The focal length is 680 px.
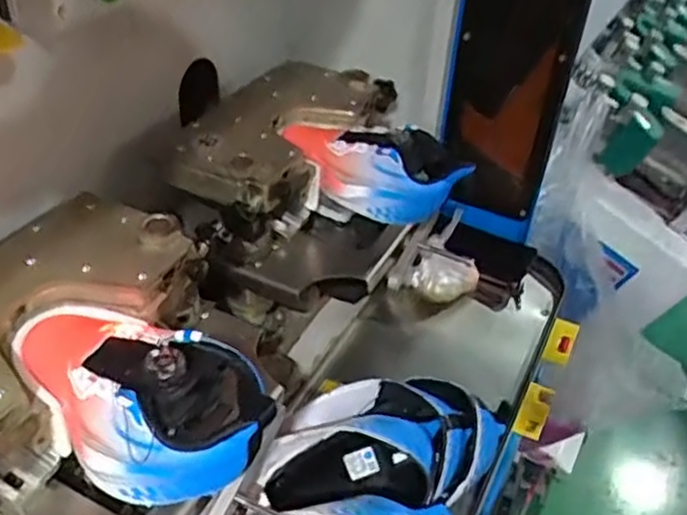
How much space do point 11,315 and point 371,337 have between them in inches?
19.32

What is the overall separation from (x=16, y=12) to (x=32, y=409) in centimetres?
32.3

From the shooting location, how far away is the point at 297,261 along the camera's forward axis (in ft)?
2.728

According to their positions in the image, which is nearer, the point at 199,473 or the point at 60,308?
the point at 199,473

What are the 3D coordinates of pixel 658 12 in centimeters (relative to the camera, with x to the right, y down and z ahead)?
(74.5, -58.0, 161.9)

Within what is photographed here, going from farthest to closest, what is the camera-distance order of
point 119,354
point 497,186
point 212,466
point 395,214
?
point 497,186 > point 395,214 > point 119,354 > point 212,466

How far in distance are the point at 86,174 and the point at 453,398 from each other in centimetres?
47.5

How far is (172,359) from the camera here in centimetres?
45.8

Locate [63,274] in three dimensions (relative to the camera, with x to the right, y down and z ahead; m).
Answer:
(-0.231, 0.014, 0.564)

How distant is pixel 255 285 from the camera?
2.486ft

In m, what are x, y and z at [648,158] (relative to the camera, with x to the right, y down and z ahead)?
(0.529, -0.172, 1.186)

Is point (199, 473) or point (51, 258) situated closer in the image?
point (199, 473)

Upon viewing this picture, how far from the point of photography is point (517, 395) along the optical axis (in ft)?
2.624

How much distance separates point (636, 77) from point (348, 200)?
74.1 centimetres

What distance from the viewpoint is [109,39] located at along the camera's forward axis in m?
0.715

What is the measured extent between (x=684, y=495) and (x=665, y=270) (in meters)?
1.012

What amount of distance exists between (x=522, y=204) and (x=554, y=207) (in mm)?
57

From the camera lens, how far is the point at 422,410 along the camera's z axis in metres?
0.703

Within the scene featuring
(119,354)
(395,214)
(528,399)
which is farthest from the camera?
(528,399)

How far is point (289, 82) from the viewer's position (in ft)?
2.937

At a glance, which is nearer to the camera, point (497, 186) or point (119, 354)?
point (119, 354)

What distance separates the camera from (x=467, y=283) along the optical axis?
0.916 m

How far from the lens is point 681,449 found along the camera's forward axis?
74.57 inches
